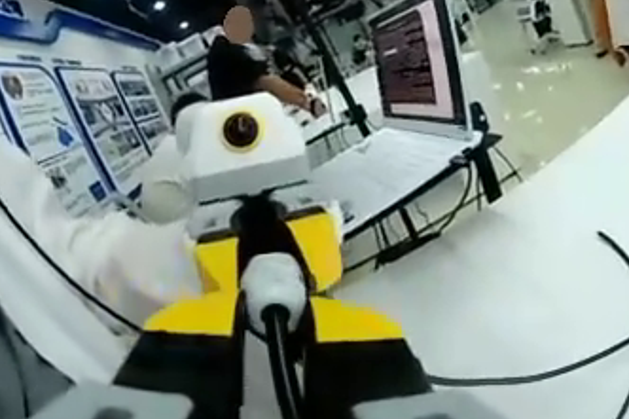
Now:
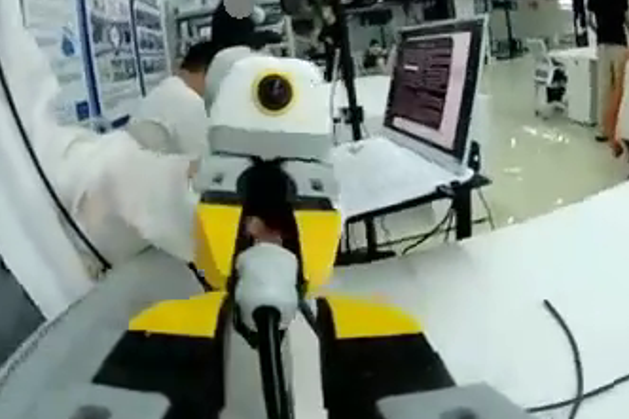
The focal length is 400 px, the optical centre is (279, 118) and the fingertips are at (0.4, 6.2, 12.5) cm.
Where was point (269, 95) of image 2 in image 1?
[238, 134]
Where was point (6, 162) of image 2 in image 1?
[18, 264]
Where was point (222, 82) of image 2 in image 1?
[191, 135]
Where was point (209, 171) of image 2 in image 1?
[201, 219]
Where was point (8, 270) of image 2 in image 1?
[46, 361]
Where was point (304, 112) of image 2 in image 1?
[273, 140]
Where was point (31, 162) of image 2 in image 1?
[42, 258]
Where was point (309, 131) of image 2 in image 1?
[284, 156]
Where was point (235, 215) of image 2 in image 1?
[233, 246]
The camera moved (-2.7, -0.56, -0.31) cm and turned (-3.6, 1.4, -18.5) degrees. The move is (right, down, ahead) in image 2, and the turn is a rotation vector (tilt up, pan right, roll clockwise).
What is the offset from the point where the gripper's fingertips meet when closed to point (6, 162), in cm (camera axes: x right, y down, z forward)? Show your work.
In image 1: (18, 264)
Lens distortion: too large to triangulate
Depth ≈ 25.2 cm
Right of the camera ≈ -20.8 cm
Down from the camera ≈ 3.3 cm
From the fingertips = (right, down, depth) − fingertips = (-20.8, 3.3, 25.2) − (0.4, 6.2, 12.5) = (-21.2, -2.9, 12.7) cm
Would closing now pinch that exact spot? no
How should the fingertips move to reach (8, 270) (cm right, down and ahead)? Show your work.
In image 1: (46, 361)
Lens distortion: too large to triangulate
Depth ≈ 21.9 cm
Right of the camera ≈ -19.1 cm
Down from the camera ≈ 10.7 cm
From the fingertips = (right, down, depth) − fingertips = (-19.1, 10.7, 21.9) − (0.4, 6.2, 12.5) = (-19.5, 4.5, 9.4) cm
Would closing now pinch that exact spot? no
